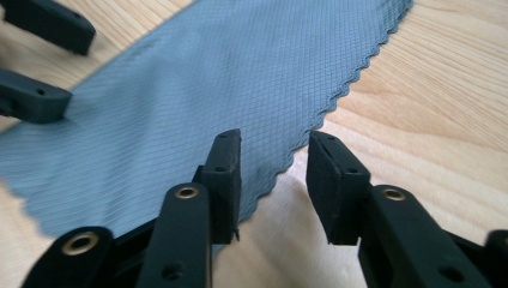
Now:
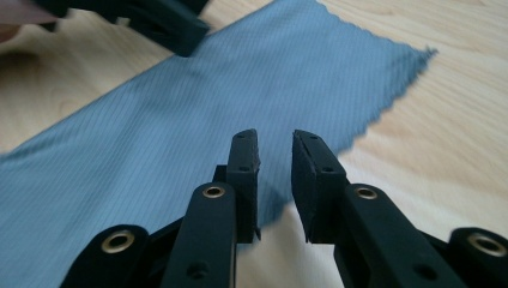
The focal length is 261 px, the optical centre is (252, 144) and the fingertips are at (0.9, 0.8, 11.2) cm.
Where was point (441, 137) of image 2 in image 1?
[418, 93]
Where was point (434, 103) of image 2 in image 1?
[411, 61]
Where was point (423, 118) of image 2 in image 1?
[401, 76]
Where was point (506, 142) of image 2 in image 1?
[480, 95]
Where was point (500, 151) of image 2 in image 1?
[475, 104]
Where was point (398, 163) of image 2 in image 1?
[377, 118]
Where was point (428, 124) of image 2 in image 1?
[406, 81]
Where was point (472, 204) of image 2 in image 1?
[449, 154]
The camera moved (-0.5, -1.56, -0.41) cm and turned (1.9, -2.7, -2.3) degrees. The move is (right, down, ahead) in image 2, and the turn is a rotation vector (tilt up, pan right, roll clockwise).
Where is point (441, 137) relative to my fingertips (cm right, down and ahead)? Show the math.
Match in image 1: (418, 93)
Lens distortion: small
Without the rotation = (418, 93) rotated by (-1.9, 2.7, 2.3) degrees = (437, 108)
Shift in y = 108 - 137 = -29 px
Pixels from centre = 108 - 144 = -36 px
Depth = (focal length * move down - pixels from centre * move ahead) / shift = (261 * (-1.56) - (-36) * (-0.41)) / (-29) = (-407.16 - 14.76) / (-29) = -421.92 / (-29) = 14.5 cm
Right of the camera = (x - centre x) * depth / focal length = (441 - 252) * 14.5 / 261 = 10.5 cm
Down from the camera = (y - centre y) * depth / focal length = (137 - 144) * 14.5 / 261 = -0.4 cm
Offset = (right, down, depth) - fingertips = (10.5, -0.4, 14.5) - (0.9, 0.8, 11.2) = (9.6, -1.2, 3.3) cm
Is that point where the fingertips would close? no
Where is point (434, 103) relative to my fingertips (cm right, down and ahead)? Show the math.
Match in image 1: (411, 61)
Lens distortion: small
Without the rotation = (411, 61) rotated by (-1.9, 2.7, 2.3) degrees = (430, 75)
Shift in y = 75 - 103 = -28 px
Pixels from centre = 75 - 144 = -69 px
Depth = (focal length * move down - pixels from centre * move ahead) / shift = (261 * (-1.56) - (-69) * (-0.41)) / (-28) = (-407.16 - 28.29) / (-28) = -435.45 / (-28) = 15.6 cm
Right of the camera = (x - centre x) * depth / focal length = (434 - 252) * 15.6 / 261 = 10.9 cm
Down from the camera = (y - centre y) * depth / focal length = (103 - 144) * 15.6 / 261 = -2.5 cm
Offset = (right, down, depth) - fingertips = (10.9, -2.5, 15.6) - (0.9, 0.8, 11.2) = (10.0, -3.3, 4.4) cm
Is that point where the fingertips would close? no
